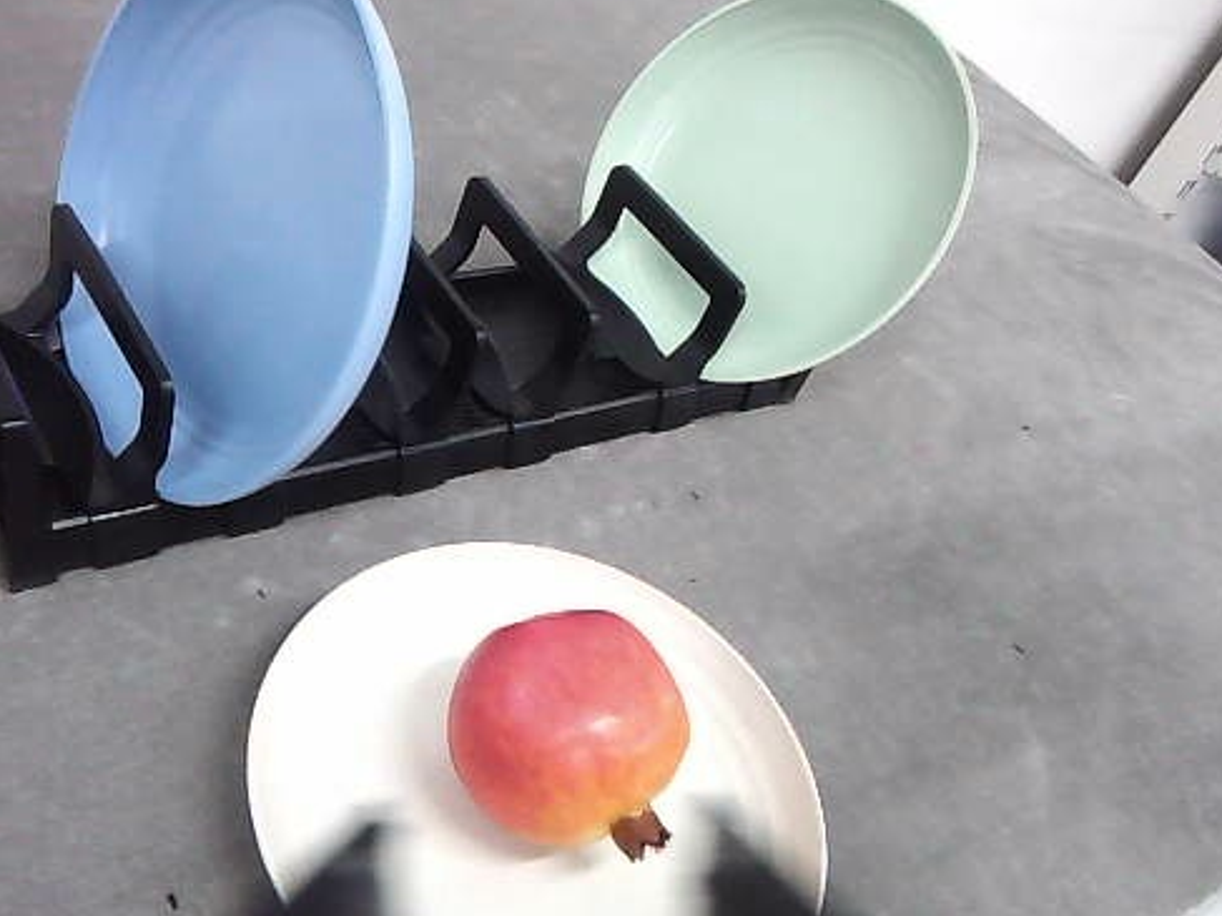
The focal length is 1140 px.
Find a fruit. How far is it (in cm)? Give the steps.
Pixel: (568, 713)
Edges: (449, 706), (687, 747)
Apparent span = √((687 − 449)² + (747 − 706)²) = 242 px
Actual span ≈ 7.7 cm
Distance from the camera = focal length × actual span / apparent span = 1140 × 7.7 / 242 = 36.3 cm
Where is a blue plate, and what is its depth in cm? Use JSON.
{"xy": [239, 159], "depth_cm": 42.3}
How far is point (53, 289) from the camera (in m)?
0.441
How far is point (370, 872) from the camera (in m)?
0.104
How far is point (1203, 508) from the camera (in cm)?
66.8
